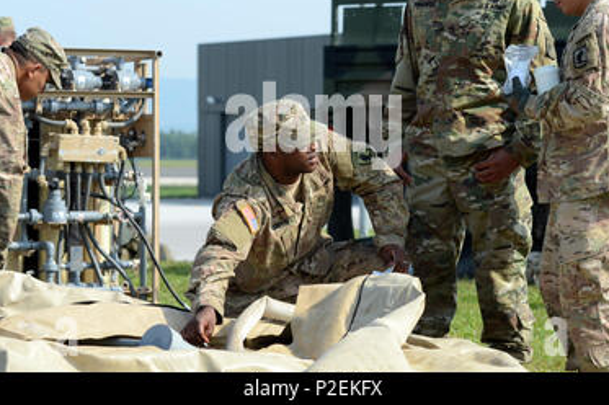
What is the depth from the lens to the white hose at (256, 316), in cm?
865.2
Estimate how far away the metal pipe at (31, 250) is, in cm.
1429.7
